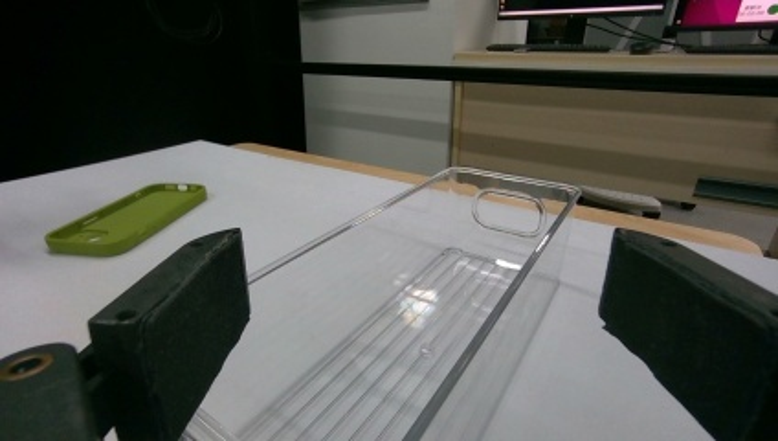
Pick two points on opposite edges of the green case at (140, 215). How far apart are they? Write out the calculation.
Real size ~ 15.5 cm
Endpoints: (62, 253), (203, 186)
Size in pixels = sqrt((203 - 62)**2 + (253 - 186)**2) = 156 px
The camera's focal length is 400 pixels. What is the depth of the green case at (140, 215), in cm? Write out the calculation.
Depth = focal length * real size / size in pixels = 400 * 15.5 / 156 = 39.7 cm
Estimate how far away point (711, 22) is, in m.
1.321
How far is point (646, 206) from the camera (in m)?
1.800
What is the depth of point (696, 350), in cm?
7.2
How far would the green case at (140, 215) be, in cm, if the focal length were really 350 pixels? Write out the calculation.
Depth = focal length * real size / size in pixels = 350 * 15.5 / 156 = 34.8 cm
